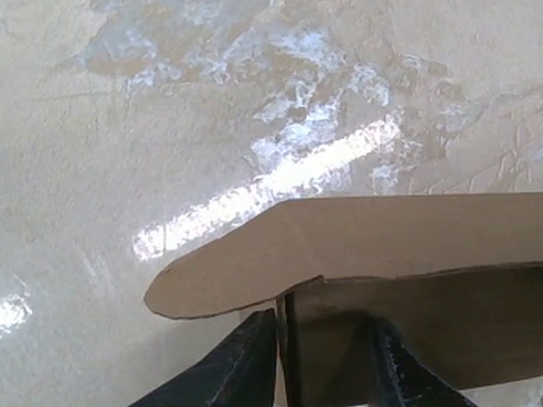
Estimate depth: the spot at x=69, y=108.
241 mm

Distance, the spot at x=57, y=169 to the spot at x=70, y=189?
9 mm

distance from camera to the spot at x=25, y=99?
239 mm

how far apart the spot at x=58, y=186 and the spot at x=411, y=317
147 mm

